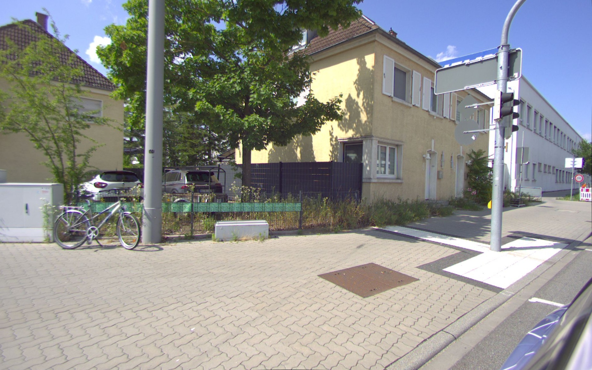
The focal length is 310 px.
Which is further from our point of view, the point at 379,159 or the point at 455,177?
the point at 455,177

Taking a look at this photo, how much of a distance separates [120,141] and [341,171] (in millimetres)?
44020

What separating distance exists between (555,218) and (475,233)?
19.7 feet

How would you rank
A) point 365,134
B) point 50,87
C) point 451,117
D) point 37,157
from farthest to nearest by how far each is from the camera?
point 37,157
point 451,117
point 365,134
point 50,87

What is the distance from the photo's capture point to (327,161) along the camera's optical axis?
32.1 ft

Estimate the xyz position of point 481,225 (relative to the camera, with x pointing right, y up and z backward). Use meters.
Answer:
(5.75, -1.28, -9.29)

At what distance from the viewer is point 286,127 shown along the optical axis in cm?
892

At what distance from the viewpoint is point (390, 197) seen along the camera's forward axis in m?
11.3

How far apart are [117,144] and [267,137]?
45409 millimetres

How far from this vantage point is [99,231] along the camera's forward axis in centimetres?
557

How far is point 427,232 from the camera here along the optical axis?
7753 millimetres

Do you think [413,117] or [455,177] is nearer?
[413,117]

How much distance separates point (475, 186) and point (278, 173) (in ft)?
38.1

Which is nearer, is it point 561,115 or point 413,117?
point 413,117

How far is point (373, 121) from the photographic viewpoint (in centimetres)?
1045

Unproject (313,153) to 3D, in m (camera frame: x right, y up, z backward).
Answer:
(0.88, 1.11, -12.54)

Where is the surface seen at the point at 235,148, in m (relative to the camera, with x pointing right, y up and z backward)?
(-1.74, 0.98, -9.37)

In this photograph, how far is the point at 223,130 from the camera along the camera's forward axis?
9.93 meters

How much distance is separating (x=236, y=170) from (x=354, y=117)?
15.3 feet

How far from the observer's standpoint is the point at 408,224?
8956 millimetres

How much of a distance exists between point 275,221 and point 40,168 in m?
16.3

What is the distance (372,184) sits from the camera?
34.7 ft

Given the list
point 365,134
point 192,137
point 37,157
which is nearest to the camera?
point 365,134
